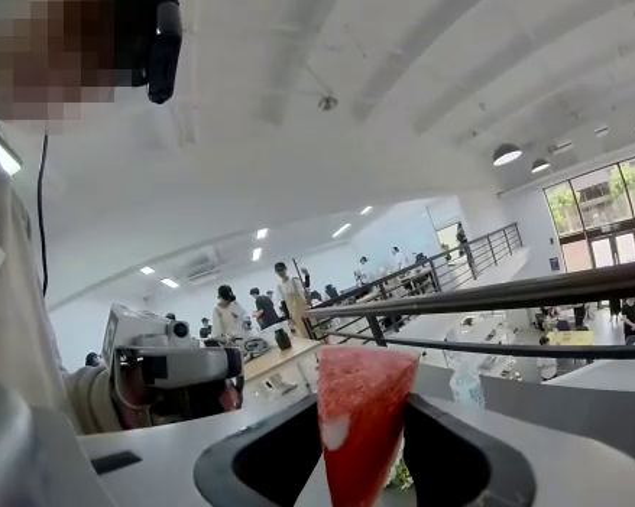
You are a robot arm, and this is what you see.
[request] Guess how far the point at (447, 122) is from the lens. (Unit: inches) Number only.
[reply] 142.2
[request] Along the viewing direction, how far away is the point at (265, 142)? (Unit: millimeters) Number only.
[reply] 2985
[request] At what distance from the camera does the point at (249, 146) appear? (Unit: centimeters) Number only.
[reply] 289.5
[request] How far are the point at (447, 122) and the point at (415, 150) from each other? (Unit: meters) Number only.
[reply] 0.886
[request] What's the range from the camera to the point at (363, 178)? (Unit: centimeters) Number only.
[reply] 348.6
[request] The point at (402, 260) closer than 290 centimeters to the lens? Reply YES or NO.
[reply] NO.
